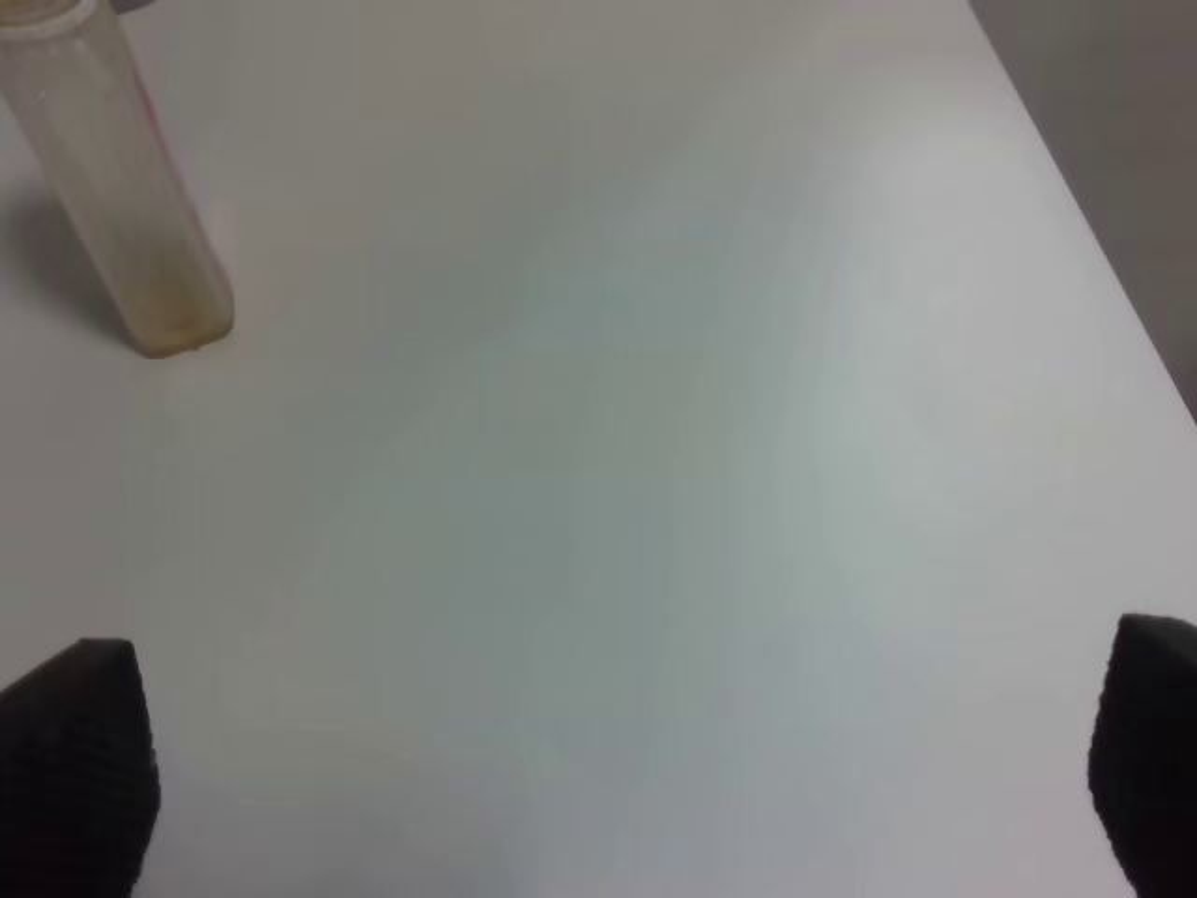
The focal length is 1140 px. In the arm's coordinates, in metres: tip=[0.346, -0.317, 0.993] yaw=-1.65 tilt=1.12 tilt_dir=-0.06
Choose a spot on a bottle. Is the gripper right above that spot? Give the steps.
Bottle: at (72, 85)
Spot straight below the gripper: below the image
Error right in the image ≈ -0.165 m
Error up in the image ≈ 0.270 m
Image right, in the arm's axes = (cos(yaw), sin(yaw)) = (cos(-1.65), sin(-1.65)) = (-0.079, -0.997)
Image up, in the arm's axes = (-sin(yaw), cos(yaw)) = (0.997, -0.079)
Move = error right · image right + error up · image up = -0.165 · (-0.079, -0.997) + 0.270 · (0.997, -0.079) = (0.282, 0.143) m
New position = tip + move = (0.346, -0.317) + (0.282, 0.143) = (0.628, -0.174) m
Distance to move = √(0.282² + 0.143²) = 0.316 m
Lined up (within 0.02 m)? 0.316 ≥ 0.02, so no
